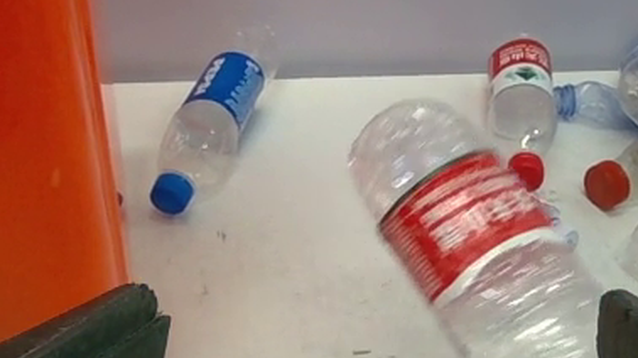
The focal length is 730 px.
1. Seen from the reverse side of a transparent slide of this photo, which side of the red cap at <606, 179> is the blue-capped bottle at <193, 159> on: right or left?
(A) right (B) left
A
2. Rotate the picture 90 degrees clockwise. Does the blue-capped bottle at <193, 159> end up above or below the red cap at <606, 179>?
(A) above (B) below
A
